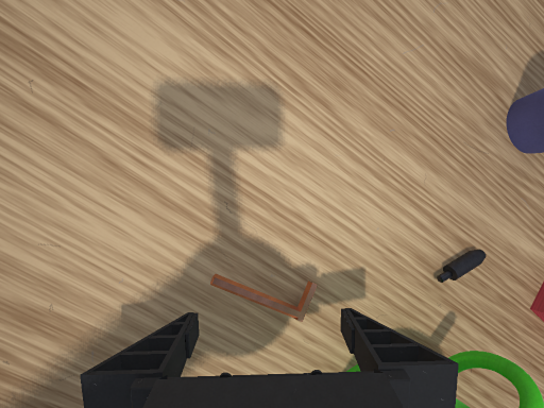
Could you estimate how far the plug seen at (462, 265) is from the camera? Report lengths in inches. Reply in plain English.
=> Estimated at 9.0 inches.
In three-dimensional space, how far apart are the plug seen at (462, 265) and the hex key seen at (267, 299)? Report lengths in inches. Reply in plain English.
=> My estimate is 5.8 inches.
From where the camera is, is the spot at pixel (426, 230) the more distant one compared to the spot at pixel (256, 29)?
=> yep
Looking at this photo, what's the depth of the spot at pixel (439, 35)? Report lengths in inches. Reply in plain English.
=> Roughly 9.5 inches.
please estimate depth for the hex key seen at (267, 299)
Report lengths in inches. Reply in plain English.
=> It's about 7.5 inches away.
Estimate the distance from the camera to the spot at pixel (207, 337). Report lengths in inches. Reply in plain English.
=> The depth is 7.3 inches.
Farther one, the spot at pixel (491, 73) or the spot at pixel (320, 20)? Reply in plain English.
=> That's the spot at pixel (491, 73).
